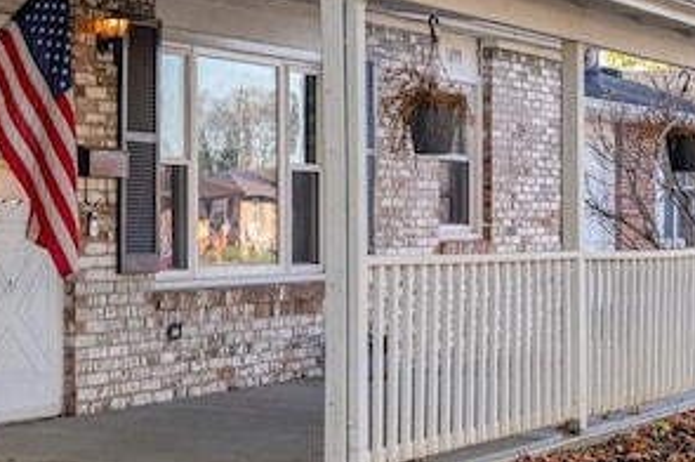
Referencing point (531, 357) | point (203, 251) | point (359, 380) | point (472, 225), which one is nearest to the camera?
point (359, 380)

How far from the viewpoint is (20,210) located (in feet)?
29.0

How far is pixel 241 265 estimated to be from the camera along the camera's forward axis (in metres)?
11.0

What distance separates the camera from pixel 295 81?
11557 millimetres

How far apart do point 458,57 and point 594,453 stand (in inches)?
231

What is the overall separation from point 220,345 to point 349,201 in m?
3.99

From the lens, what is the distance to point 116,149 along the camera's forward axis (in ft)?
31.0

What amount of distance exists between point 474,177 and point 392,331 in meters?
7.24

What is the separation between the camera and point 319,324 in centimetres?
1178

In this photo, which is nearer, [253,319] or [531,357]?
[531,357]

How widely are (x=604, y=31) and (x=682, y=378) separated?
254 centimetres

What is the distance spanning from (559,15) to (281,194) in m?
3.05

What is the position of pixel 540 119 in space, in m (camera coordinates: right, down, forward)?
(1.85, -1.08, 15.38)

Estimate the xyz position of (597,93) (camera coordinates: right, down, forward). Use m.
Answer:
(2.93, -1.63, 18.86)

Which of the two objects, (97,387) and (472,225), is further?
(472,225)

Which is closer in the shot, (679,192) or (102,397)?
(102,397)

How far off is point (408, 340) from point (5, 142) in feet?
7.48

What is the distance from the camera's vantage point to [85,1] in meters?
9.27

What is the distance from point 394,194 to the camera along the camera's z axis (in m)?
13.0

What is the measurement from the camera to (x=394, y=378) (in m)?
7.27

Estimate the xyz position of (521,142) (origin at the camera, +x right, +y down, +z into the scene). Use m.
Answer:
(1.63, -0.83, 15.00)

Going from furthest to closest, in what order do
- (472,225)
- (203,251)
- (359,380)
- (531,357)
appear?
(472,225)
(203,251)
(531,357)
(359,380)

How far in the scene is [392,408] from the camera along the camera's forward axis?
7186mm
